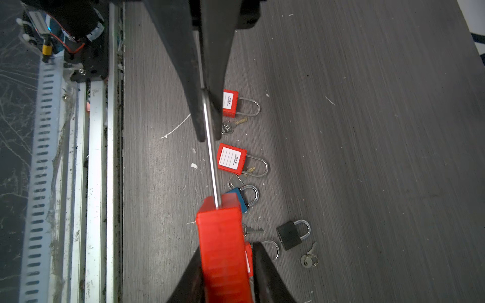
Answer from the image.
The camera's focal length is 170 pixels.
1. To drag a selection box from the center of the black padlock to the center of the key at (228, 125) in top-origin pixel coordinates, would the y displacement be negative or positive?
negative
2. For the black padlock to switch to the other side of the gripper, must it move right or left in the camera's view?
left
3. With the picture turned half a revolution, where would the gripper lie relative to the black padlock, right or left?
right
